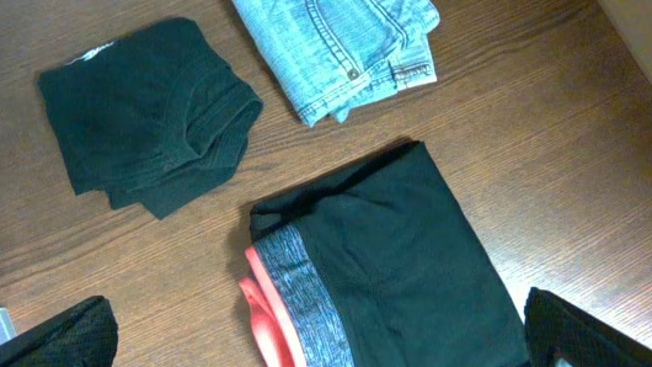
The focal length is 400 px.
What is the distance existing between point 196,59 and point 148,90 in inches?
1.94

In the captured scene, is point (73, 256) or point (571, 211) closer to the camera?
point (73, 256)

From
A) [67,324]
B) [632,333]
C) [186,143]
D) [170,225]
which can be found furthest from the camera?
[632,333]

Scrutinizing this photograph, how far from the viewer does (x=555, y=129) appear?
39.4cm

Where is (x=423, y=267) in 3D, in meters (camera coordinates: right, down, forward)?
(0.082, 0.071, 0.344)

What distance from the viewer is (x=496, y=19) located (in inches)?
15.99

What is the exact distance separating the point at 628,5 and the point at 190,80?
1.413 feet

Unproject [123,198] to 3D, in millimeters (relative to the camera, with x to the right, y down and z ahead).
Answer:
(-175, 13, 337)

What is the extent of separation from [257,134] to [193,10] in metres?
0.142

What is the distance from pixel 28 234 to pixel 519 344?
0.388 metres

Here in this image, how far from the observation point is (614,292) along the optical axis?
1.232 ft

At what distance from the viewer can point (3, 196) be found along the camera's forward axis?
1.106 feet

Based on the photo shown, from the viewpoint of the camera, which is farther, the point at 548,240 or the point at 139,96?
the point at 548,240

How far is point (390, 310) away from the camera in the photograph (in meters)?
0.328

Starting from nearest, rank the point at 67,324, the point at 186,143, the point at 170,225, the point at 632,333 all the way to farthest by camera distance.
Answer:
1. the point at 67,324
2. the point at 186,143
3. the point at 170,225
4. the point at 632,333

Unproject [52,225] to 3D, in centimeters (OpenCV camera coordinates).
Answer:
(-24.1, 3.8, 33.8)

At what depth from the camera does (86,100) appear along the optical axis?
32.6cm

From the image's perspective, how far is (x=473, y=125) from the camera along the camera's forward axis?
38.7 cm

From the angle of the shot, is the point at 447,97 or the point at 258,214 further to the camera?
the point at 447,97

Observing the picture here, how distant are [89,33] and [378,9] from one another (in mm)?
274

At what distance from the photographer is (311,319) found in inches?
11.78

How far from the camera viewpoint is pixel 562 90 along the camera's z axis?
0.401 metres

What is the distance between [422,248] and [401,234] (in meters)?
0.021
